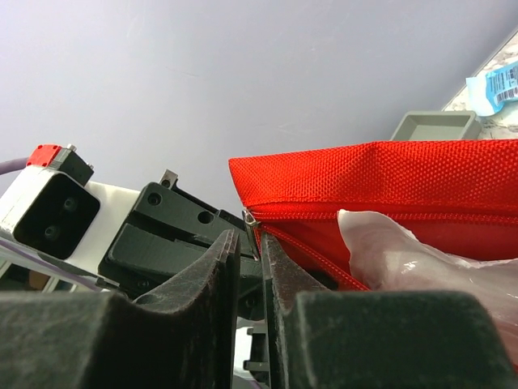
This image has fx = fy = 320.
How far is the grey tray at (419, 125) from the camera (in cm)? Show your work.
Real size ≈ 14.2 cm
Opposite edges: (399, 125), (480, 125)
Size in pixels = 480 - 399 = 81 px
Depth = focal length * real size / size in pixels = 320 * 14.2 / 81 = 56.1 cm
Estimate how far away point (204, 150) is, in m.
0.598
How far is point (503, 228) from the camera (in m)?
0.113
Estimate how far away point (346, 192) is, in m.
0.117
